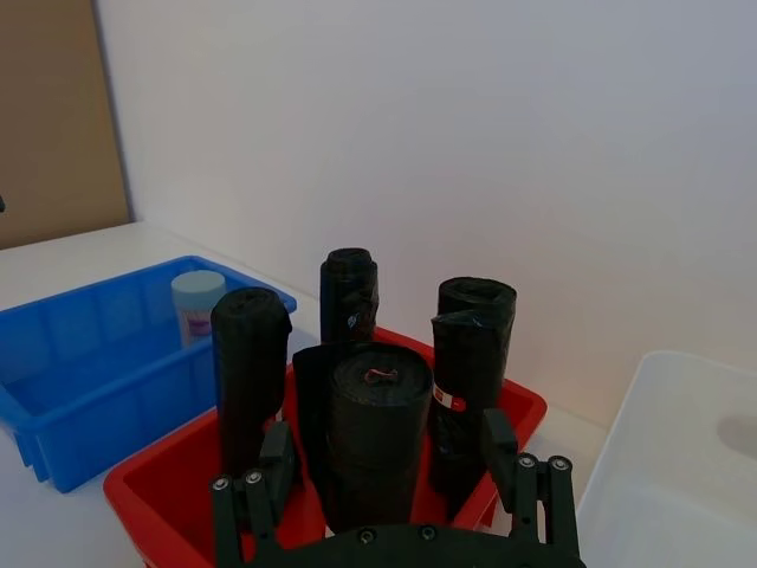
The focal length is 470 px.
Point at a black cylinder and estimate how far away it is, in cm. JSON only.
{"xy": [348, 271], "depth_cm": 31.6}
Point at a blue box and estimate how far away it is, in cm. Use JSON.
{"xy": [98, 375], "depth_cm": 43.8}
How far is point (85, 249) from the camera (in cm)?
71.4
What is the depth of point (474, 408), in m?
0.296
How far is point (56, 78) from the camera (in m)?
0.686
